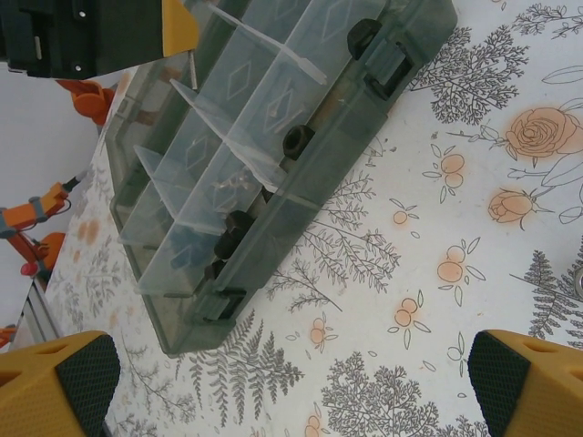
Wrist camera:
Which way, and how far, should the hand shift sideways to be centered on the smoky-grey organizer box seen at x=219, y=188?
56mm left.
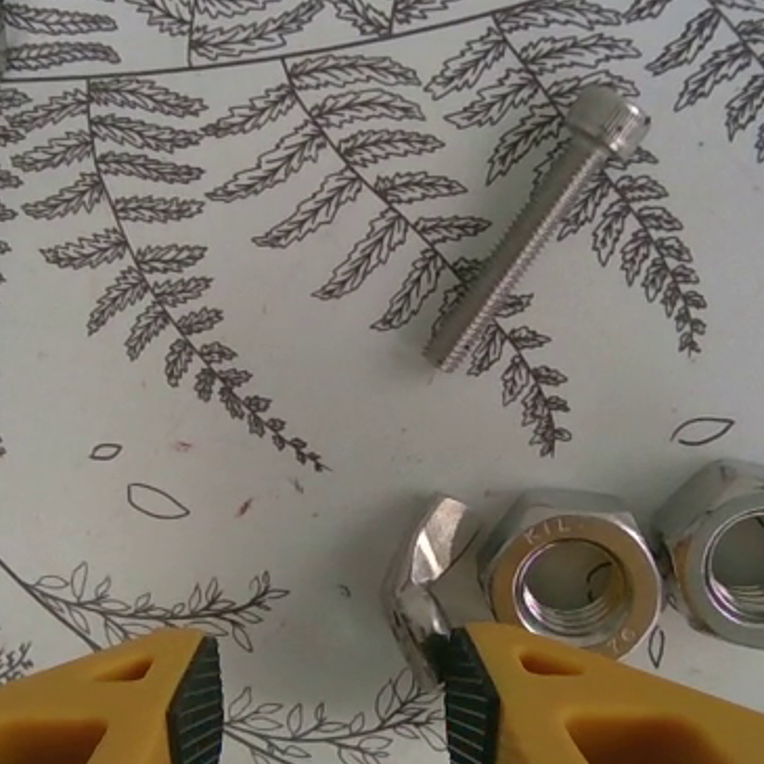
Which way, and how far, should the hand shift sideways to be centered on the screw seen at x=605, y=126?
29mm right.
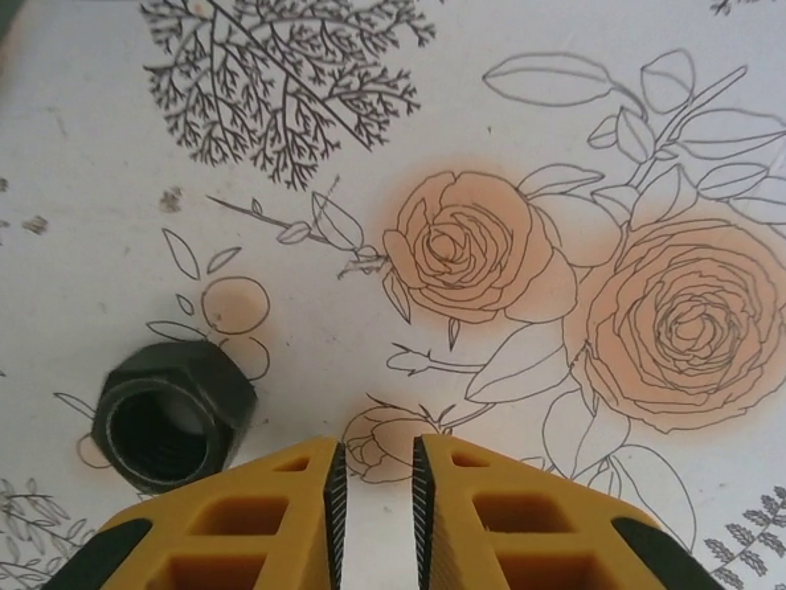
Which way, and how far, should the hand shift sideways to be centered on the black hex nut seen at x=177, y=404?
36mm left.
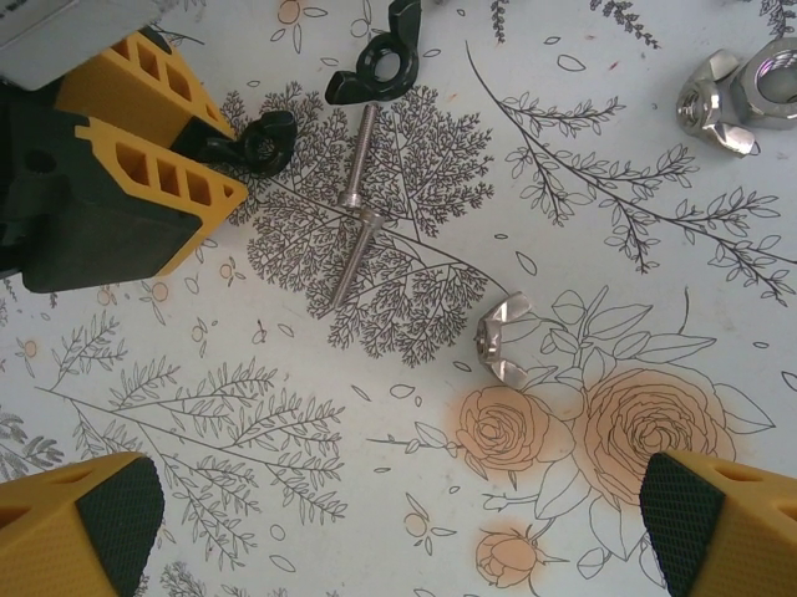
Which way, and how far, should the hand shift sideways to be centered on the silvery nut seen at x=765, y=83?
90mm right.
